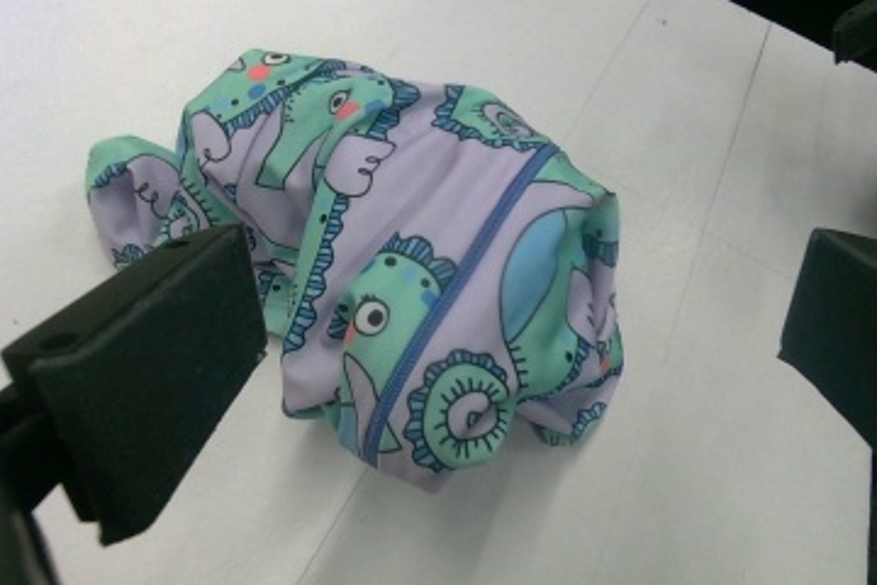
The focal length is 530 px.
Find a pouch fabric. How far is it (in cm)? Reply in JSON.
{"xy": [432, 225], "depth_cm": 13.9}
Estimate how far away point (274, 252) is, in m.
0.19
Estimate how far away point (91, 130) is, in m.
0.23
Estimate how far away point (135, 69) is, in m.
0.26
